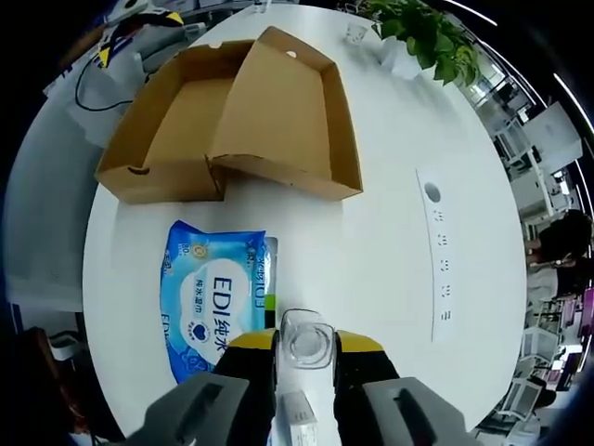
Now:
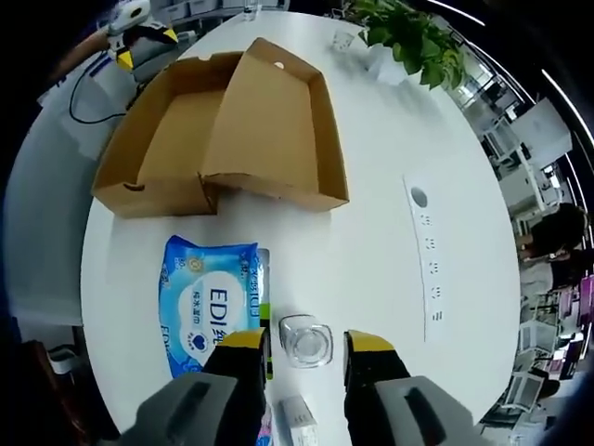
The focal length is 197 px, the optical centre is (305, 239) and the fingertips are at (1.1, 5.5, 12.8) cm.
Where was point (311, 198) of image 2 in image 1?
[325, 186]
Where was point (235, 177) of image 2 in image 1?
[245, 158]
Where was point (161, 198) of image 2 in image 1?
[167, 182]
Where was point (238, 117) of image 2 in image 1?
[250, 101]
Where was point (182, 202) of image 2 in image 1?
[188, 186]
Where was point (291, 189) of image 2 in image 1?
[305, 174]
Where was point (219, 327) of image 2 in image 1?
[222, 317]
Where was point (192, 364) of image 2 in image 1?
[192, 355]
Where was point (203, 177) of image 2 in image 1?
[211, 160]
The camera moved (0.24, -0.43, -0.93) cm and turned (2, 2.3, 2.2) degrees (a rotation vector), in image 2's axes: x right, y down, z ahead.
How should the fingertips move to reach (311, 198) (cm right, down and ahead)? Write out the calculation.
Match in image 1: (325, 186)
Lens distortion: small
Without the rotation = (325, 186) rotated by (-2, -2.3, -2.2) degrees = (315, 193)
Shift in y = 193 - 198 = -5 px, too small to triangulate
Depth by eye ≈ 20.4 cm
Right of the camera = (x - centre x) × depth / focal length = (311 - 305) × 20.4 / 197 = 0.6 cm
Down from the camera = (y - centre y) × depth / focal length = (198 - 239) × 20.4 / 197 = -4.2 cm
Offset = (right, down, depth) - fingertips = (0.6, -4.2, 20.4) - (1.1, 5.5, 12.8) = (-0.5, -9.7, 7.6) cm
Between the fingers? no
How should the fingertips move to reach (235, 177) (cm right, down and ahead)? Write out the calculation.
Match in image 1: (245, 158)
Lens distortion: too large to triangulate
Depth by eye ≈ 13.9 cm
Right of the camera ≈ -5.4 cm
Down from the camera ≈ -4.8 cm
Offset = (right, down, depth) - fingertips = (-5.4, -4.8, 13.9) - (1.1, 5.5, 12.8) = (-6.5, -10.3, 1.1) cm
Between the fingers? no
